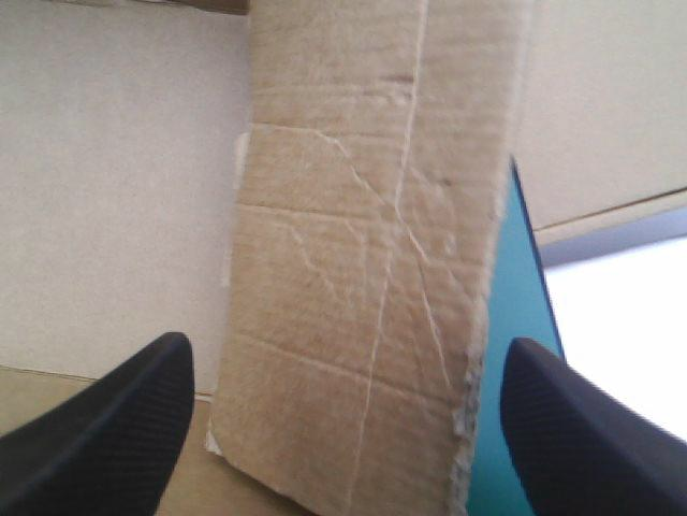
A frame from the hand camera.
**Question:** How far does the surface at (529, 417) lie from the point of view of this shot? Answer in cm. Round it.
**Answer:** 11

**Question:** Pick the farther one: the surface at (671, 251) or the surface at (32, 170).
**Answer:** surface at (671, 251)

**Question:** Is the surface at (559, 475) at less than 20 cm from the camera? Yes or no?
**Answer:** yes

